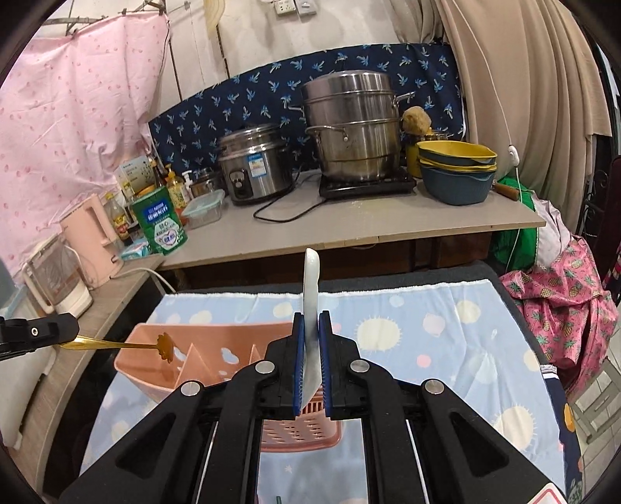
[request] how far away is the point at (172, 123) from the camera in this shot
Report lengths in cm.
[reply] It's 87.2 cm away.
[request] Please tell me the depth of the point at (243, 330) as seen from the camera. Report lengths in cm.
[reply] That's 17.9 cm.
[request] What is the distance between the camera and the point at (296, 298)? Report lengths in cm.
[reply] Looks like 39.9 cm.
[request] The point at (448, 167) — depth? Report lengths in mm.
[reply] It's roughly 474 mm from the lens.
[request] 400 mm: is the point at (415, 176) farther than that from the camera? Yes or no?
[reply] Yes
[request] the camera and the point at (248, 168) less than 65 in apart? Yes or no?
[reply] Yes
